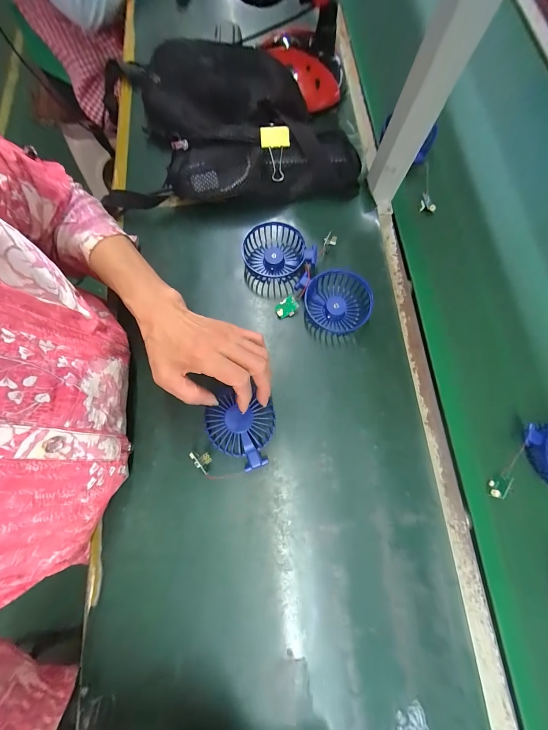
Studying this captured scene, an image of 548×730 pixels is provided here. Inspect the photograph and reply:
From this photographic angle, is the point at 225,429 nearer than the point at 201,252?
Yes

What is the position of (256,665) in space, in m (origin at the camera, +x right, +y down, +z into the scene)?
(-0.018, 0.312, 0.285)

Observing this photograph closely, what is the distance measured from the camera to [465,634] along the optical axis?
0.298 meters

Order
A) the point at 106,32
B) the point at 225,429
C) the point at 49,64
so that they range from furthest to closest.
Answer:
the point at 49,64 → the point at 106,32 → the point at 225,429

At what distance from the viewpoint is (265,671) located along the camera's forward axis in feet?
0.934

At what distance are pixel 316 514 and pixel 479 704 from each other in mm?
239

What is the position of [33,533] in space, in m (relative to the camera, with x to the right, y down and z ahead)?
(-0.192, 0.134, 0.219)

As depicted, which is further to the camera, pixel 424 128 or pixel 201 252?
pixel 201 252

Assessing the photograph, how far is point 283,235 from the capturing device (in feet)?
1.318

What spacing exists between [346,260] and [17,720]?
0.586 meters

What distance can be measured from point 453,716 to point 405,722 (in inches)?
1.89

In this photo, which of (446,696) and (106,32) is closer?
(446,696)

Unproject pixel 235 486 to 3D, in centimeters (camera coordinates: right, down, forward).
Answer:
(-4.5, 14.5, 32.8)

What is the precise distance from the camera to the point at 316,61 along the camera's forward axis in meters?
0.425

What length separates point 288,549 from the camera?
31.7cm

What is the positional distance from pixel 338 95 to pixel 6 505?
711 mm

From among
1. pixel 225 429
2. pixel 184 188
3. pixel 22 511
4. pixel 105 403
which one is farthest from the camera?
pixel 184 188

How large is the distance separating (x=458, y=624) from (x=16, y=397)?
47.6 cm

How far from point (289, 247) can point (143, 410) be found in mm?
305

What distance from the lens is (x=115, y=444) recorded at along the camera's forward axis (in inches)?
11.23

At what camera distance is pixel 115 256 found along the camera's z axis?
0.292 metres

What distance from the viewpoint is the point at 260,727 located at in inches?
10.90

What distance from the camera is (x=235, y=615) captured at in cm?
29.9
